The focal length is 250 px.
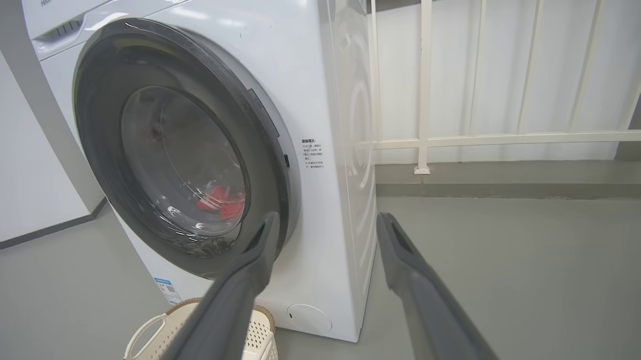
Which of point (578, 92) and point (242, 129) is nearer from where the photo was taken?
point (242, 129)

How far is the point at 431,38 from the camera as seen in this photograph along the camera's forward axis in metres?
0.916

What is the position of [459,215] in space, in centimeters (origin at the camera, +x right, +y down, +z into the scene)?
(53.0, 13.9, 92.4)

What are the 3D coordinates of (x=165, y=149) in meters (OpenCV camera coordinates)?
(-0.339, -0.065, 0.538)

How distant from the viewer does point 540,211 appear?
869mm

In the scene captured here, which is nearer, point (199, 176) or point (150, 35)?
point (150, 35)

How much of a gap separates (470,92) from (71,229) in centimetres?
213.3

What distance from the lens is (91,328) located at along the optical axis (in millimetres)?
689

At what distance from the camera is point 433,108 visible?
1021 millimetres

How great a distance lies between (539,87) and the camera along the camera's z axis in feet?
2.927

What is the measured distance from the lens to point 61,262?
104.0 centimetres

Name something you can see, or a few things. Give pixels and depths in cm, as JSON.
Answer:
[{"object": "white railing", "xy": [425, 85], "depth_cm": 94.5}]

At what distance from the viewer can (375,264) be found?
2.469ft

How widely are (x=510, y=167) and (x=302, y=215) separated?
1069 mm

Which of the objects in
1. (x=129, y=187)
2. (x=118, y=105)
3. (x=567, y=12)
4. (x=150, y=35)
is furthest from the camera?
(x=567, y=12)

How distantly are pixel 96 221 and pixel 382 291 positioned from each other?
1.638 meters

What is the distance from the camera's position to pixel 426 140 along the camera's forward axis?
1039 millimetres

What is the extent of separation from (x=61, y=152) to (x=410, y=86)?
1.846m
